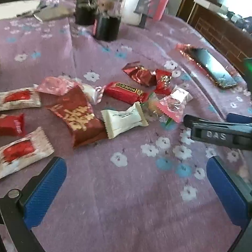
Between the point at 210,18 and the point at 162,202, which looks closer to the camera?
the point at 162,202

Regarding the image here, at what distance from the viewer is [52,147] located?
16.5 centimetres

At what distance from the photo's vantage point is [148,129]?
0.719ft

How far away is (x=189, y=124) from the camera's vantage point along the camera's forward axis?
22.4 cm

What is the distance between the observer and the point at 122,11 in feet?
1.336

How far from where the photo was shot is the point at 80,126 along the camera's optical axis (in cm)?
17.8

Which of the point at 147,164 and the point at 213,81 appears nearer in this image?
the point at 147,164

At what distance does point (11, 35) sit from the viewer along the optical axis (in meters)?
0.284

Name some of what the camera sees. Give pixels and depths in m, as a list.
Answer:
- red bar (124, 92): 0.227 m
- white packet (124, 119): 0.202 m

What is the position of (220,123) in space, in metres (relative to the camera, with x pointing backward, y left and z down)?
(-0.168, -0.107, -0.001)

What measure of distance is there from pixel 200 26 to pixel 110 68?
1249 mm

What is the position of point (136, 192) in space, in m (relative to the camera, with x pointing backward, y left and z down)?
(-0.164, -0.010, 0.070)

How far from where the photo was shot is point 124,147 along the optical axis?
194mm

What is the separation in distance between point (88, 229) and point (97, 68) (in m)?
0.240

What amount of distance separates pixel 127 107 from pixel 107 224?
0.504 feet

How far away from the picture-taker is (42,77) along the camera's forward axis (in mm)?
228

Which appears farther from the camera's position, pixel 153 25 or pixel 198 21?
pixel 198 21

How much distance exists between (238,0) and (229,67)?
1.242 metres
